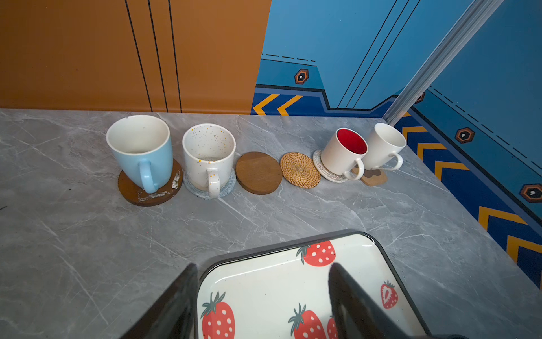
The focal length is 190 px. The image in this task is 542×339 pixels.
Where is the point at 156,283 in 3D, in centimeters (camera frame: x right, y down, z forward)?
(-15.8, 16.1, 27.8)

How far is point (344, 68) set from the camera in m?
0.579

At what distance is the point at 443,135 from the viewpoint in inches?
25.07

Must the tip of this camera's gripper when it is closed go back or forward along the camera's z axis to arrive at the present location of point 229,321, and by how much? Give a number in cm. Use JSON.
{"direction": "forward", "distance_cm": 17.4}

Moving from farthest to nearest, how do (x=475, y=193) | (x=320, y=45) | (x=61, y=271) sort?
(x=475, y=193) → (x=320, y=45) → (x=61, y=271)

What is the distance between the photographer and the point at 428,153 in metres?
0.679

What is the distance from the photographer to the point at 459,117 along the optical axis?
1.950 feet

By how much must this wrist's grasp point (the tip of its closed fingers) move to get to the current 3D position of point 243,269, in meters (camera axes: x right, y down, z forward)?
(-0.034, 0.106, 0.213)

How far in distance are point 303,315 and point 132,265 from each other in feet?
0.883

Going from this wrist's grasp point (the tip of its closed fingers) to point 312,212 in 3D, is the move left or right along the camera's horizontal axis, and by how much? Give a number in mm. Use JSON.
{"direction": "right", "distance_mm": 105}

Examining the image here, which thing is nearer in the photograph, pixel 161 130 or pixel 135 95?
pixel 161 130

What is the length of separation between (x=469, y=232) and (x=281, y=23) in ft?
2.210

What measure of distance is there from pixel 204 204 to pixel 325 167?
310 mm

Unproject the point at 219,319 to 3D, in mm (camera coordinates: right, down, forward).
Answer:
(-63, 200, 266)

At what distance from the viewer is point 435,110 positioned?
65.3 cm

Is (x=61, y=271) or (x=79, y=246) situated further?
(x=79, y=246)

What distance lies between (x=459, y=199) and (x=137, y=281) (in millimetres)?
869

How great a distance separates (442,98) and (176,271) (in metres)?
0.886

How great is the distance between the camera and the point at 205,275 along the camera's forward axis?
0.280 meters

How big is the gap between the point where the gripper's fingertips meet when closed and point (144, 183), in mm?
238

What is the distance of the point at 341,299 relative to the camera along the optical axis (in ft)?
0.273

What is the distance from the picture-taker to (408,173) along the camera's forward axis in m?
0.577

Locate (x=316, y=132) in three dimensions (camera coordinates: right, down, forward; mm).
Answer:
(163, -98, 596)

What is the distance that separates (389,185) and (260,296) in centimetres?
44.0

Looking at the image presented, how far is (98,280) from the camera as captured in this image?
266 mm

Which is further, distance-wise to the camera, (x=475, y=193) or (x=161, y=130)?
(x=475, y=193)

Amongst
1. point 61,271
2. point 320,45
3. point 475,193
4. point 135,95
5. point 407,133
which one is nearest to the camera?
point 61,271
